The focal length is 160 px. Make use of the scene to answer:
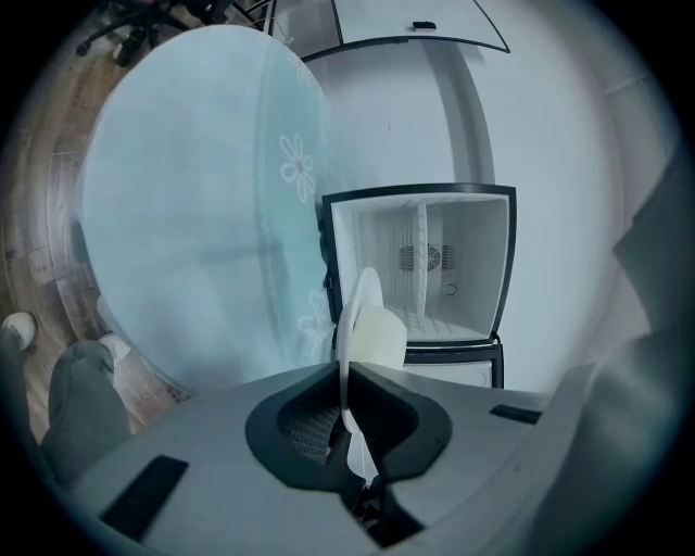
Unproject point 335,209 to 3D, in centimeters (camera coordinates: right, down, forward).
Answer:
(-3.0, -16.2, 36.6)

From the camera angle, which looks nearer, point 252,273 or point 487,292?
point 252,273

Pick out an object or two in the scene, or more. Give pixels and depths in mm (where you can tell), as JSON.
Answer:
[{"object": "plate", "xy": [357, 325]}, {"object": "open fridge", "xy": [422, 273], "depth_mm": 407}]

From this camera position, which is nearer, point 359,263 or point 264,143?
point 264,143

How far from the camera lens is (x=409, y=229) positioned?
20.67 inches

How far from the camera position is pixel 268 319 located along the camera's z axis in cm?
22.2

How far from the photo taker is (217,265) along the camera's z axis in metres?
0.146

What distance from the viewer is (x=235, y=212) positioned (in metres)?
0.165

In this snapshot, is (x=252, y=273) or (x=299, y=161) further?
(x=299, y=161)

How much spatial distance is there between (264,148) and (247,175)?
0.070 meters

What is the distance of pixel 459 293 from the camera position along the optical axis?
537mm

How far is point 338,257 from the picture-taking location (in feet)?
1.316

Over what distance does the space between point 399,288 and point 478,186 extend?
41.2 cm

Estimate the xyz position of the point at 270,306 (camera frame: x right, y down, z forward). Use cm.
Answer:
(-11.3, 4.3, 22.7)

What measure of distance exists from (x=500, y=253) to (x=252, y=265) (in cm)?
50.6

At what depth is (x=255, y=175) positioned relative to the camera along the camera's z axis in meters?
0.190

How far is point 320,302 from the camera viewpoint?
1.268 feet

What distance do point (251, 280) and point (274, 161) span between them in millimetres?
199
